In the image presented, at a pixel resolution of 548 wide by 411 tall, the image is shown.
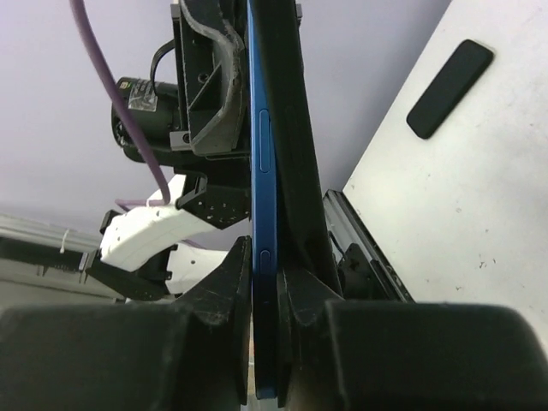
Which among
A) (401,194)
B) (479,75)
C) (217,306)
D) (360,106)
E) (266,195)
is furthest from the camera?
(360,106)

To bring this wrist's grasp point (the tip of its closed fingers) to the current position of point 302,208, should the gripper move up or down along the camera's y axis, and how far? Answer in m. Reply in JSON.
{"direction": "up", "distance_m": 0.017}

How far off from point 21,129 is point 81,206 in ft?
0.61

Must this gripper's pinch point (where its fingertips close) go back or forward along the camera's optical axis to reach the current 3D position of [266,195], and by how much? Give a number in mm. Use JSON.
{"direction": "back", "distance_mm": 46}

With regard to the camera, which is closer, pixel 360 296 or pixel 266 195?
pixel 266 195

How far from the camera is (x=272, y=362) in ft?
0.34

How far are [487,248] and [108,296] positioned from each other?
76.2 cm

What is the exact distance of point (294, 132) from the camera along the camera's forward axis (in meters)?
0.10

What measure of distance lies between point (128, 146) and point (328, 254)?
0.723 ft

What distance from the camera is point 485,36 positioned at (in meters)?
0.49

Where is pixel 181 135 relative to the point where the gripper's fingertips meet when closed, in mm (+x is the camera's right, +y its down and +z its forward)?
(-47, -57, 37)

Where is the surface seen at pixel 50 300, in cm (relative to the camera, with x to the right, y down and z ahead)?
(-48.7, 21.0, 73.2)

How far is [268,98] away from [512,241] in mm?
396

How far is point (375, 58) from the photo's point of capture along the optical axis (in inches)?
26.03

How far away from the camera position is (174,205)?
0.34 m

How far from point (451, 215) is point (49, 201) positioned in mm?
763

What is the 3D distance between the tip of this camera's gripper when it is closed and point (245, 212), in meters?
0.18

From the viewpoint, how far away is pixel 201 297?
0.08 meters

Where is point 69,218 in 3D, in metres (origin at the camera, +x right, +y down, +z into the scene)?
(-0.446, 0.032, 0.737)

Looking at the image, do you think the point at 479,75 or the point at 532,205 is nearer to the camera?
the point at 532,205

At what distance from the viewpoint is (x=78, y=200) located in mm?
716

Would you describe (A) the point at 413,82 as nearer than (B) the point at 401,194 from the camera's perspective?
No

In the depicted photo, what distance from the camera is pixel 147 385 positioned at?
29 mm

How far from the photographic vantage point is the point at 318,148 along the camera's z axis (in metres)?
0.75

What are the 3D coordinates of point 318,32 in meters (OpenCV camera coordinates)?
(0.087, -0.317, 0.620)

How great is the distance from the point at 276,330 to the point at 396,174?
544mm

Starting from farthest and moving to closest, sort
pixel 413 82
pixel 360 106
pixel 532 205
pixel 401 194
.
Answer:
pixel 360 106
pixel 413 82
pixel 401 194
pixel 532 205
